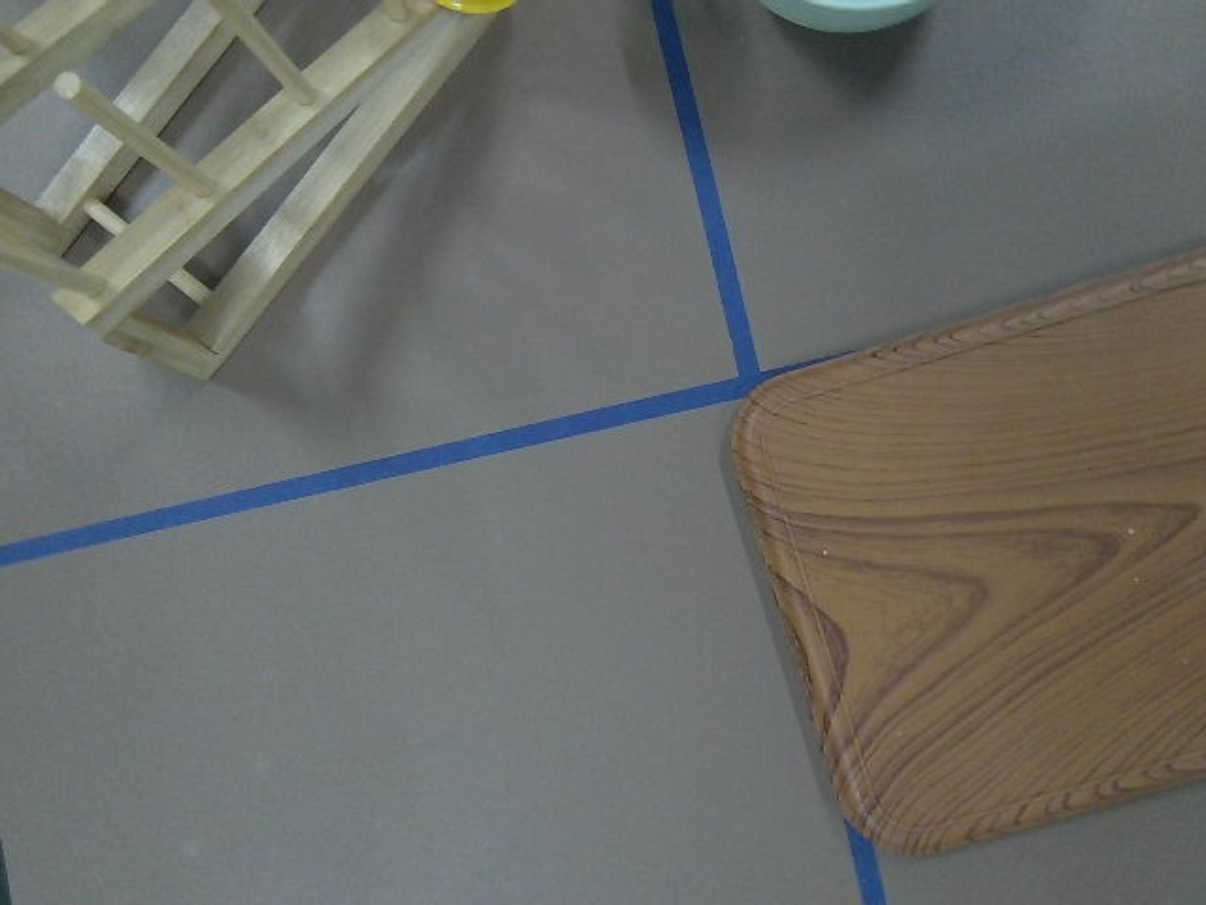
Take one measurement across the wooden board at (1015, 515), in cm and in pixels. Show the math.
Real span: about 21.4 cm
Edge pixels: (960, 327), (1101, 808)
Apparent span = sqrt((1101 - 960)^2 + (808 - 327)^2) = 501 px
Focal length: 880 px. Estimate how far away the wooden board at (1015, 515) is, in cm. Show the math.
Distance from the camera = focal length * real span / apparent span = 880 * 21.4 / 501 = 37.6 cm
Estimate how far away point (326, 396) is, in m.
0.425
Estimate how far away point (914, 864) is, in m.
0.385
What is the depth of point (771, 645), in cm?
39.7
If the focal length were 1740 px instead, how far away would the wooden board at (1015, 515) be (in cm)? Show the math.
Distance from the camera = focal length * real span / apparent span = 1740 * 21.4 / 501 = 74.3 cm
